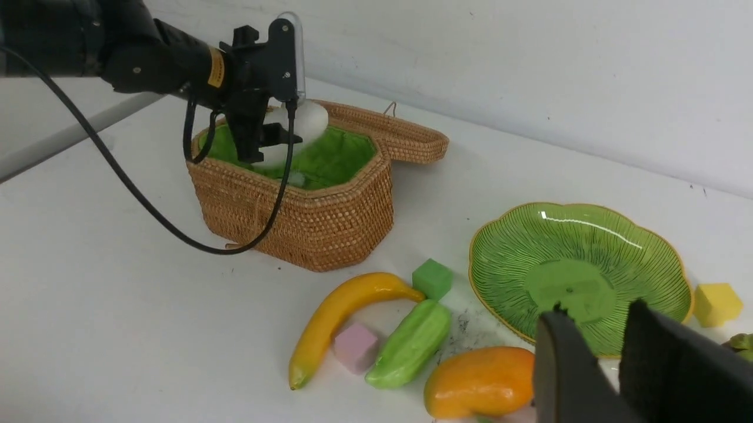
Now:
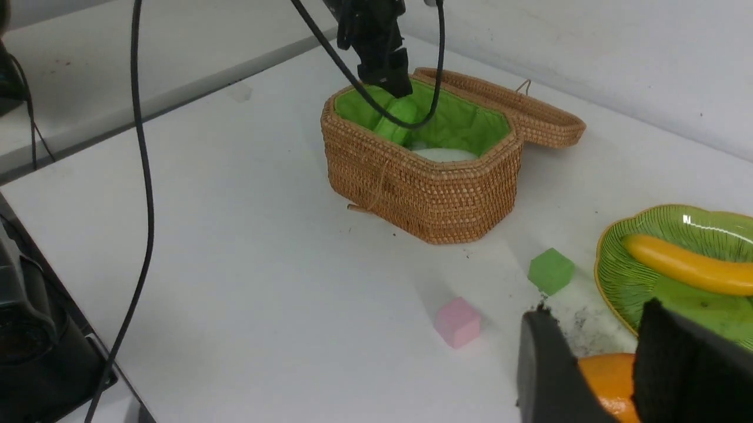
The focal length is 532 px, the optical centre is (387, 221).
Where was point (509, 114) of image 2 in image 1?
[374, 137]
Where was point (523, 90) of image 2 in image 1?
[390, 112]
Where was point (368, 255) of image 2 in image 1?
[254, 293]
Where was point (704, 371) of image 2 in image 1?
on the gripper
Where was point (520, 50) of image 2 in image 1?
[384, 75]
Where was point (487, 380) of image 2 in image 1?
[383, 397]
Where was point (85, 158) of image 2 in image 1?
out of view
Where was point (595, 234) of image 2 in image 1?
[469, 239]
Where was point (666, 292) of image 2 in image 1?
[535, 284]
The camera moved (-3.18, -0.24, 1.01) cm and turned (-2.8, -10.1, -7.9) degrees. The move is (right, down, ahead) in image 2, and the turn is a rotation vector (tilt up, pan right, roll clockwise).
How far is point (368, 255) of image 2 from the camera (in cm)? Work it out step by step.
Same point in image 1: (254, 293)
Lens distortion: small
Corrected for the turn = (254, 293) rotated by (2.8, 10.1, 7.9) degrees = (344, 253)
Disparity in x = 344 - 368 = -24 px
Pixels from centre = 344 - 387 = -43 px
Depth = (focal length · move right - pixels from centre · move ahead) / disparity = (532 · (-3.18) - (-43) · 1.01) / (-24) = (-1691.76 - (-43.43)) / (-24) = -1648.33 / (-24) = 68.7 cm
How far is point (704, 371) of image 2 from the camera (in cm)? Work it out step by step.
Same point in image 1: it moves with the camera, so can't triangulate
Depth by eye ≈ 8.6 cm
